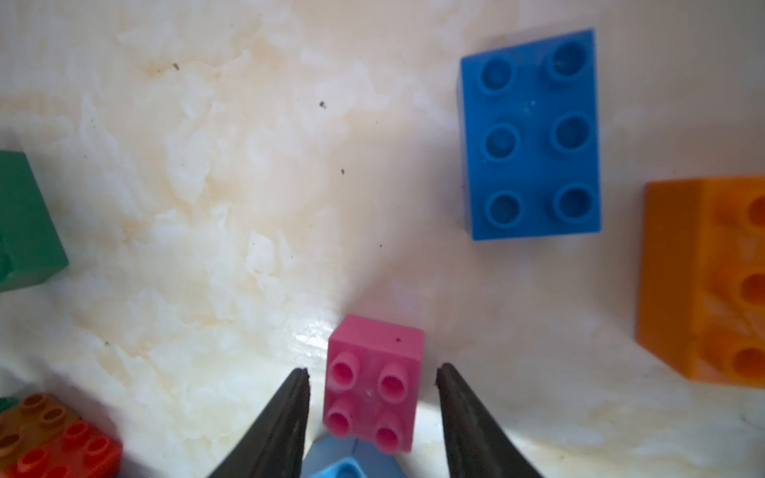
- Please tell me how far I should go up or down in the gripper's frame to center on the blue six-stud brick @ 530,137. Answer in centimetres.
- Go 7.7 cm up.
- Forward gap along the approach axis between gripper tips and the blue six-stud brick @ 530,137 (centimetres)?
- Approx. 1.3 cm.
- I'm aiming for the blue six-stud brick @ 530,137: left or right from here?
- The answer is right.
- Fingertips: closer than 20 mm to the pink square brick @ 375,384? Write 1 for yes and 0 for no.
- 1
